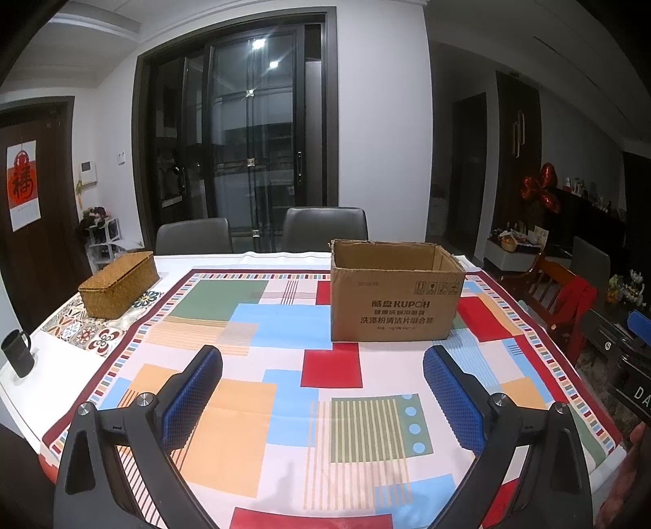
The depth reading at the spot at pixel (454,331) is 0.5 m.
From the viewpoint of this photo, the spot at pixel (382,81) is 1.1 m away.
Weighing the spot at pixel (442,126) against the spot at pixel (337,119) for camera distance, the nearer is the spot at pixel (337,119).
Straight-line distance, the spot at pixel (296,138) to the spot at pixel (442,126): 2.7 m.
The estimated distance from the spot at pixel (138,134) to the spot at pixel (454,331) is 2.2 m.
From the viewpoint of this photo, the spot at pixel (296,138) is 1.4 m away.
